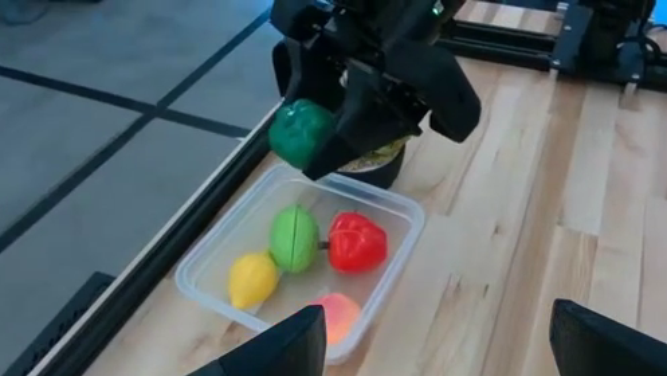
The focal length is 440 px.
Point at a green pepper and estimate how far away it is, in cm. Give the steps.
Position in the image: (301, 126)
Endpoints: (280, 156), (315, 103)
Span in the image = √((315 - 280)² + (156 - 103)²) = 64 px
Actual span ≈ 4.2 cm
Depth = focal length · actual span / span in the image = 440 · 4.2 / 64 = 28.9 cm
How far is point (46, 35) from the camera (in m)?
2.657
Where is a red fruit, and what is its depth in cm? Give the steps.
Position in the image: (357, 237)
Endpoints: (357, 214), (357, 271)
Span in the image = 271 - 214 = 57 px
Actual span ≈ 5.4 cm
Depth = focal length · actual span / span in the image = 440 · 5.4 / 57 = 41.7 cm
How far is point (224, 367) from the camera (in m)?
0.073
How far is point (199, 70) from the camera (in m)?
2.345
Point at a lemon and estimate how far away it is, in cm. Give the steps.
Position in the image: (252, 279)
Endpoints: (252, 253), (252, 305)
Span in the image = 305 - 253 = 52 px
Actual span ≈ 4.8 cm
Depth = focal length · actual span / span in the image = 440 · 4.8 / 52 = 40.6 cm
